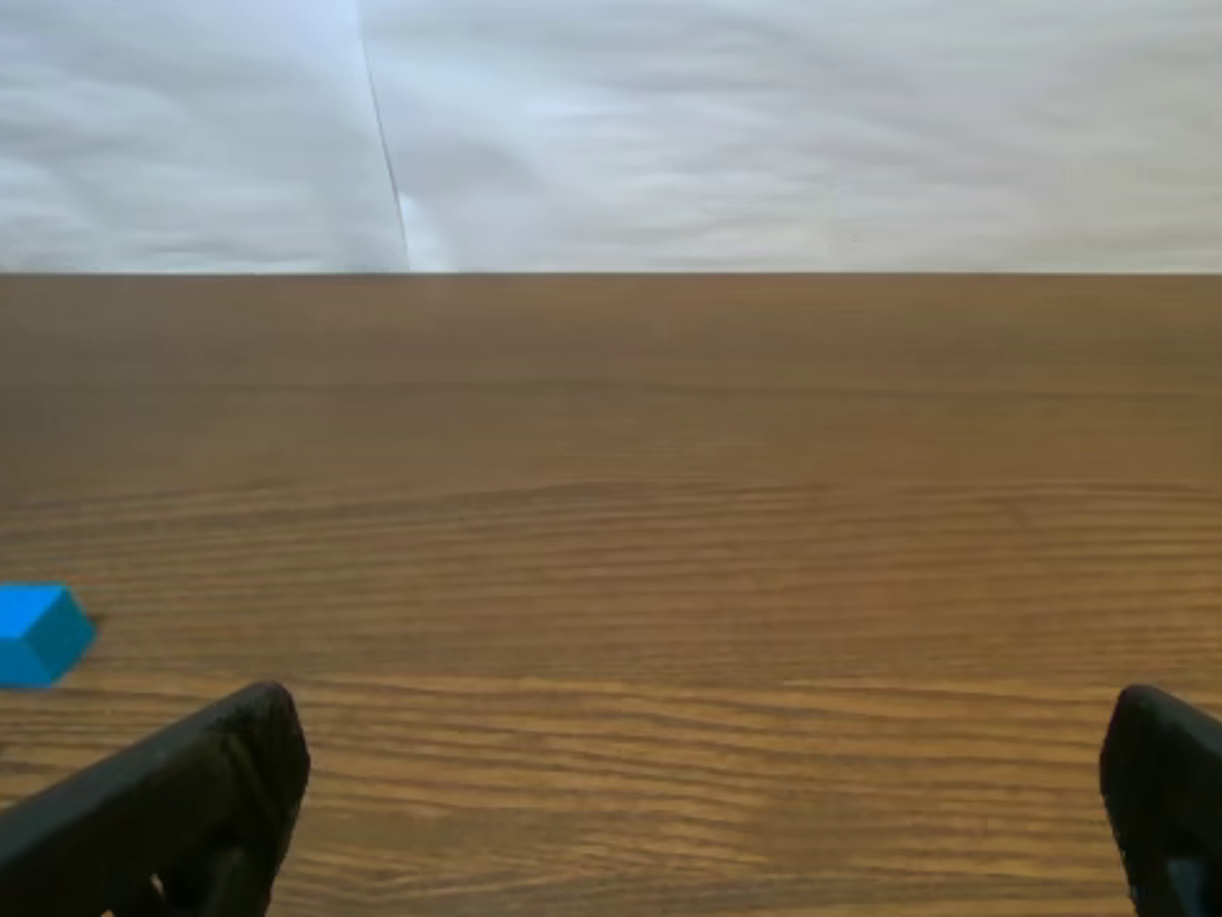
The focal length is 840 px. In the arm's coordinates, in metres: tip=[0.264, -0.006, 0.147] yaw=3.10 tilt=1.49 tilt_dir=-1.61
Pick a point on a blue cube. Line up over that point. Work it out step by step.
Blue cube: pixel (24, 632)
Going straight down, the gripper lands: below the picture
Offset right in the picture ≈ -0.245 m
Offset up in the picture ≈ 0.144 m
Picture right, in the arm's axes = (cos(yaw), sin(yaw)) = (cos(3.10), sin(3.10)) = (-0.999, 0.042)
Picture up, in the arm's axes = (-sin(yaw), cos(yaw)) = (-0.042, -0.999)
Move = offset right × picture right + offset up × picture up = -0.245 × (-0.999, 0.042) + 0.144 × (-0.042, -0.999) = (0.239, -0.154) m
Goal = tip + move = (0.264, -0.006) + (0.239, -0.154) = (0.503, -0.160) m
Length of the move = √(0.239² + (-0.154)²) = 0.284 m
Lined up already (within 0.02 m)? 0.284 ≥ 0.02, so no
